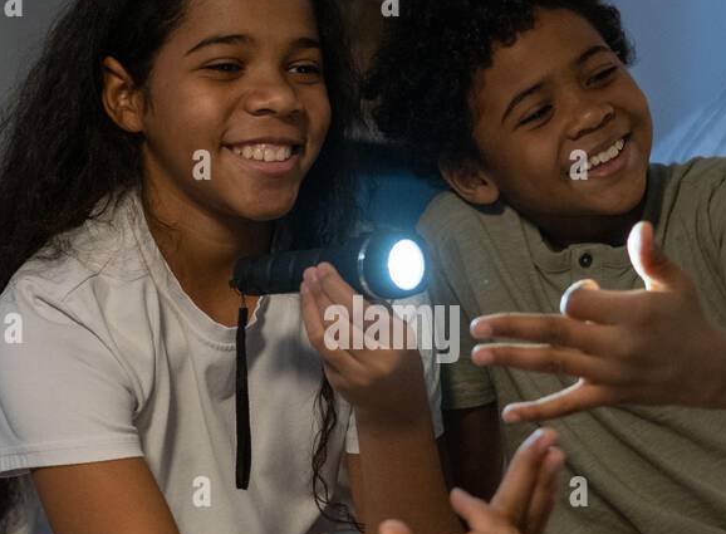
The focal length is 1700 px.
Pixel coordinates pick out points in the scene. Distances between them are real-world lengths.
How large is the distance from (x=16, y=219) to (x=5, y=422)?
0.74 feet

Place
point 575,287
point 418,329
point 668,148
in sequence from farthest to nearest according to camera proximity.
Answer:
1. point 668,148
2. point 418,329
3. point 575,287

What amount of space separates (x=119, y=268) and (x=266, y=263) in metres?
0.12

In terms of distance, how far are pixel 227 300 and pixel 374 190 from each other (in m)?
0.31

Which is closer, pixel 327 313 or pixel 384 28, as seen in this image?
pixel 327 313

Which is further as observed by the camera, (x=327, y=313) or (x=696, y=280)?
(x=696, y=280)

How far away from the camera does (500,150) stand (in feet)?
4.62

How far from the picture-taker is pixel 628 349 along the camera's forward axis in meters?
1.02

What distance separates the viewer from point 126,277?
128 centimetres

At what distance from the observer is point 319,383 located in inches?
53.1

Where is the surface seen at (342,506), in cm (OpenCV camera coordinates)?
(-2, 20, 139)

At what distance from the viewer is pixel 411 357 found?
1.21 m

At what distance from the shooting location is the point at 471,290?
142 centimetres

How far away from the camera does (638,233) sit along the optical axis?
1.03m

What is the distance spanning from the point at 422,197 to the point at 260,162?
86 centimetres

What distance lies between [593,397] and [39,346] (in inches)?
16.3

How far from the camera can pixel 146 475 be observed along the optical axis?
3.80 feet

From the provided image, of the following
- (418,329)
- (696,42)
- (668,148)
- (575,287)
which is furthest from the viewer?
(696,42)

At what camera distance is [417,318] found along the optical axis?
1284mm

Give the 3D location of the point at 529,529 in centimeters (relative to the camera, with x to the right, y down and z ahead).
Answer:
(9, 15, 95)

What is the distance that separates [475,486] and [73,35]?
1.64ft

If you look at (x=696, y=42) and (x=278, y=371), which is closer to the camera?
(x=278, y=371)

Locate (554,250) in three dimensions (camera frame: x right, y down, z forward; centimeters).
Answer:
(16, -1, 144)
